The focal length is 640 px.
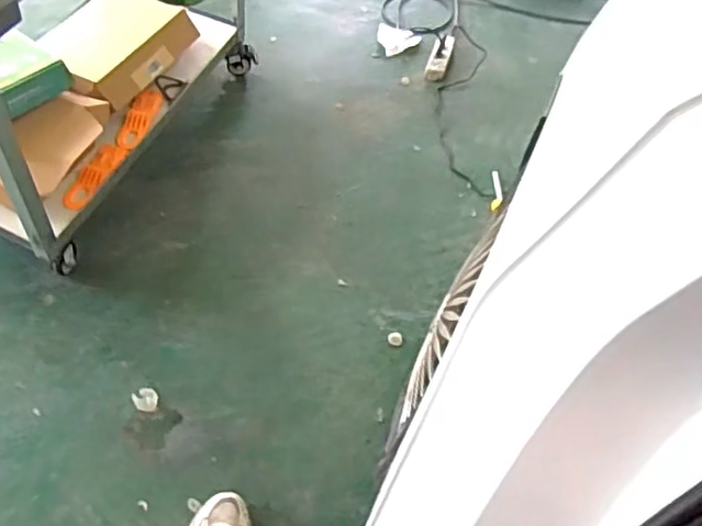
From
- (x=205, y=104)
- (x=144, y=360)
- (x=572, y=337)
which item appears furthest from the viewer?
(x=205, y=104)

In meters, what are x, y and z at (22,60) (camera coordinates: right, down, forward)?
(-0.792, -0.492, 1.415)

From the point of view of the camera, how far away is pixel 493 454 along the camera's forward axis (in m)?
0.625

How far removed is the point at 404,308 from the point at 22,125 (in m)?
0.971

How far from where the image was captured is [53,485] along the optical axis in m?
1.192

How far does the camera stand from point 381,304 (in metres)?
1.545

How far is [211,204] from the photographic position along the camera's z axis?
1652 millimetres

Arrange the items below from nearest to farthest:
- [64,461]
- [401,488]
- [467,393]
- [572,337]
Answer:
1. [572,337]
2. [467,393]
3. [401,488]
4. [64,461]

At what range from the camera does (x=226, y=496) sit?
117.6 cm

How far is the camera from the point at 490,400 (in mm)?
624

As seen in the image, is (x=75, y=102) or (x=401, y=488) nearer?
(x=401, y=488)

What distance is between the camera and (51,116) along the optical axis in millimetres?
1375

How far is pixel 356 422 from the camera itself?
1.334 meters

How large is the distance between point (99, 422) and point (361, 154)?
0.993 metres

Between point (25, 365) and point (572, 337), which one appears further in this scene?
point (25, 365)

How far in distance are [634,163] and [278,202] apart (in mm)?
1336

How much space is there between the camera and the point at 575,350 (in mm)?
558

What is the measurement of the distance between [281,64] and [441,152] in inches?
22.22

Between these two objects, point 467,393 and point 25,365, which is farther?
point 25,365

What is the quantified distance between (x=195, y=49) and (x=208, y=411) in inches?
37.97

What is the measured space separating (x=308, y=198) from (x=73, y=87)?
68.0cm

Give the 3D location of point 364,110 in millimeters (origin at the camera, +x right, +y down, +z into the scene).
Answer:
(27, -438, 1873)

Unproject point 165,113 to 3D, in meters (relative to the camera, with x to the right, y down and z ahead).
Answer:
(-0.481, -0.389, 1.593)
